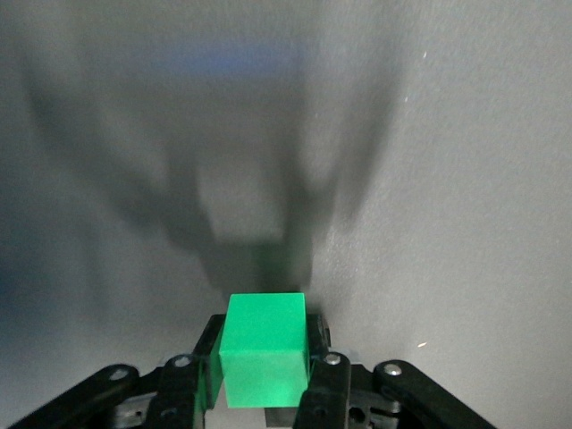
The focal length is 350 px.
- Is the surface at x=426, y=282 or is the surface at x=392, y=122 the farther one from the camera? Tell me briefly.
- The farther one is the surface at x=426, y=282.
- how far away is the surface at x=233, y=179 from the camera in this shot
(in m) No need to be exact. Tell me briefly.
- The surface at x=233, y=179 sits about 0.15 m away.
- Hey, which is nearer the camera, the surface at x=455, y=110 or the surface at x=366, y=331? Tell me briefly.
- the surface at x=455, y=110
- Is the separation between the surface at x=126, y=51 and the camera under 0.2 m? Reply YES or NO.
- YES.
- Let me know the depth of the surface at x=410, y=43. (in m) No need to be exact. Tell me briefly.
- Maybe 0.12 m.
